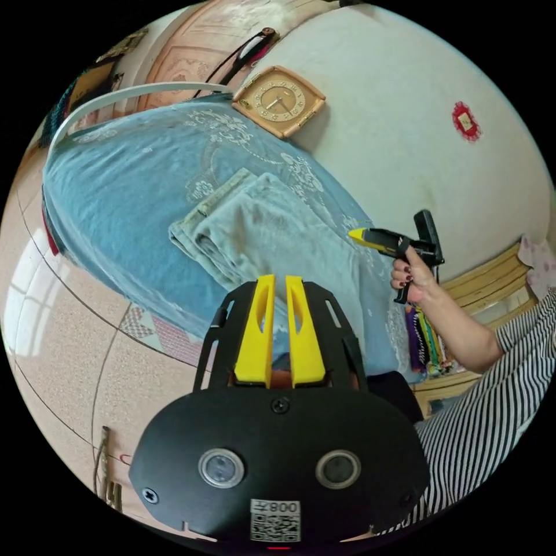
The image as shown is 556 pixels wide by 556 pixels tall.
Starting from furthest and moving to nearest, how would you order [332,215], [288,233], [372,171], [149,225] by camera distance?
[372,171]
[332,215]
[288,233]
[149,225]

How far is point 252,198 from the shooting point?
0.431m

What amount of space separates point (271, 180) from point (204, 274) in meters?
0.380

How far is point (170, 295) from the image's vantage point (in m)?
0.354

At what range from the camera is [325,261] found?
0.552 m

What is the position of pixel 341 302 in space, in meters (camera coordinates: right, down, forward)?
(0.199, 0.059, 0.502)

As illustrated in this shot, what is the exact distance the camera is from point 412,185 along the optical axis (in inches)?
43.43

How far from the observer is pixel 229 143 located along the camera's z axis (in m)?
0.619

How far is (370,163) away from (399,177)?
32.7 centimetres

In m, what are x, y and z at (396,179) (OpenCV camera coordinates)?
(1.120, -1.002, 1.134)

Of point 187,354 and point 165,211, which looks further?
point 187,354

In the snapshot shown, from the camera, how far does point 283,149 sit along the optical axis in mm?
936

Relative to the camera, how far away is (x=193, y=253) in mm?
351

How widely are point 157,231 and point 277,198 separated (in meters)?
0.368

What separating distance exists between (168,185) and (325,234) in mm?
596

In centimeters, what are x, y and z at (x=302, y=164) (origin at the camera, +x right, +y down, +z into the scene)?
(15.5, -86.0, 98.7)

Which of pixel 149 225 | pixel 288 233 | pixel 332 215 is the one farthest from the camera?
pixel 332 215

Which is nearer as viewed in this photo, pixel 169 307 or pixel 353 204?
pixel 169 307

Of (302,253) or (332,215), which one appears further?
(332,215)

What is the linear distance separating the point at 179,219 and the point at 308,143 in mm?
1444

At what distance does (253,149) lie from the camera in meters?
0.713

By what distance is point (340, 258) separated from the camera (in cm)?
60.9

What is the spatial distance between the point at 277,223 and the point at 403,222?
1826 millimetres
